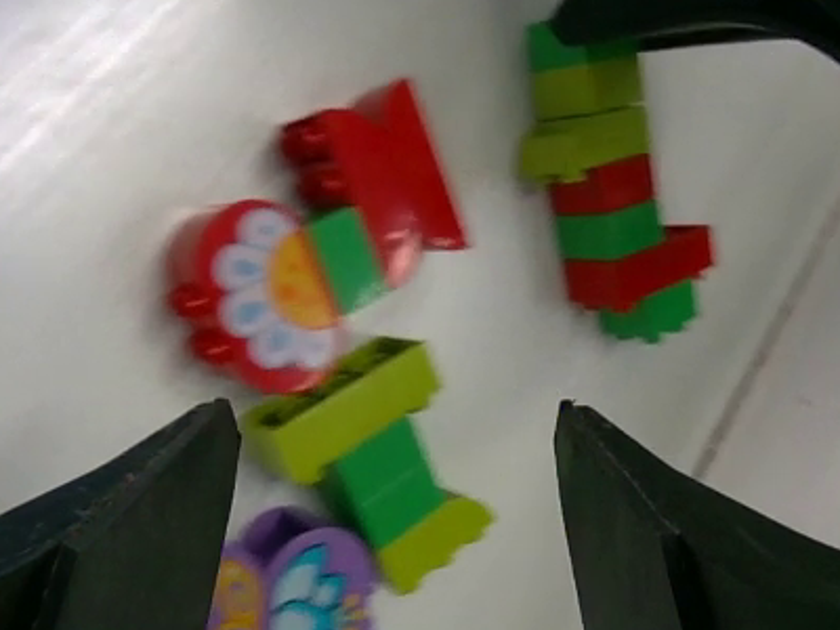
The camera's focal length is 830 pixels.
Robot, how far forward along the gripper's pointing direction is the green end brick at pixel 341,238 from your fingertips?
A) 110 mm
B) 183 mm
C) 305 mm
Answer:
A)
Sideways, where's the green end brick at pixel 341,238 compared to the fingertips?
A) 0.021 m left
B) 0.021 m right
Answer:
A)
